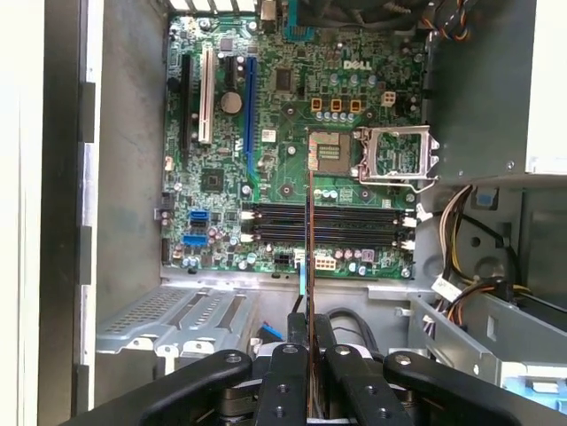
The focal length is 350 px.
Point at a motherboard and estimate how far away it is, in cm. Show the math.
Location: (267, 106)
Edge pixels: (282, 273), (298, 37)
Apparent size = √((298 - 282)² + (273 - 37)²) = 237 px
Real size ≈ 22.5 cm
Distance = focal length · real size / apparent size = 350 · 22.5 / 237 = 33.2 cm
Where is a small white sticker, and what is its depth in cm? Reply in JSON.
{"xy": [441, 286], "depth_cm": 31.4}
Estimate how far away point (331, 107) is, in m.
0.324
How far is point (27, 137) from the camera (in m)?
0.166
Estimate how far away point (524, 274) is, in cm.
33.3
